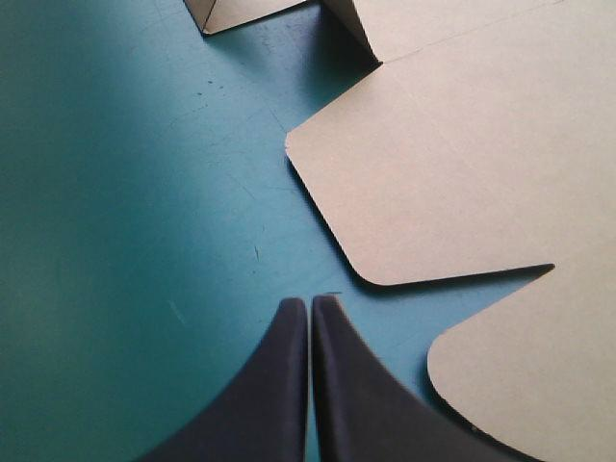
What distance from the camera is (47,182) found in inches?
12.36

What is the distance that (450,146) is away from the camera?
317mm

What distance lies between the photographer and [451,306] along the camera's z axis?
10.27 inches

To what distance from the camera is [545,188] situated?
29.8cm

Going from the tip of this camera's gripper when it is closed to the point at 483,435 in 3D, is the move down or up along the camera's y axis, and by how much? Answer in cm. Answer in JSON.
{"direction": "down", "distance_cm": 7.8}

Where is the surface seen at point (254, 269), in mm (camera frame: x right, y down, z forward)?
(-29, 36, 276)

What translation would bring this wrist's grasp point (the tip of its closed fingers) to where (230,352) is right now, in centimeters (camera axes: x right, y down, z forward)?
(-4.0, 4.5, 13.2)

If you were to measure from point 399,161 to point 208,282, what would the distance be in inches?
5.68

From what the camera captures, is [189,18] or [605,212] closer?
[605,212]

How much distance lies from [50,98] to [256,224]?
7.54 inches

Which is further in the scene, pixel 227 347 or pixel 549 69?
pixel 549 69

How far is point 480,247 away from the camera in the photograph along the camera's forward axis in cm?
27.8

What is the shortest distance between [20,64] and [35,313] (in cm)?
21.4

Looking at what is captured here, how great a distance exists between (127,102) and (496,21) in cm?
28.9

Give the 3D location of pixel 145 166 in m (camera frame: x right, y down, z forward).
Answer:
(-0.105, -0.027, 0.318)

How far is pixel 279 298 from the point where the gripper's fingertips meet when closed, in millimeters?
149

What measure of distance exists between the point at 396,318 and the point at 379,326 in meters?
0.010

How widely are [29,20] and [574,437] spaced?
47.7 centimetres

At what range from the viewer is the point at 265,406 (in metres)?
0.072

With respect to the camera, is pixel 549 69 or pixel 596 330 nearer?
pixel 596 330

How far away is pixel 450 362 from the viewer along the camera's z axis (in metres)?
0.245

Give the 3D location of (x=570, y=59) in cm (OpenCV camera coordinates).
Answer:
(19.6, -10.9, 35.4)

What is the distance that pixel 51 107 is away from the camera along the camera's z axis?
0.349m

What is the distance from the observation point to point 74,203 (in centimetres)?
30.5

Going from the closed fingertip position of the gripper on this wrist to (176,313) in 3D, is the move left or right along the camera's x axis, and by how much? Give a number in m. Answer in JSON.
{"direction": "left", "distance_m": 0.072}
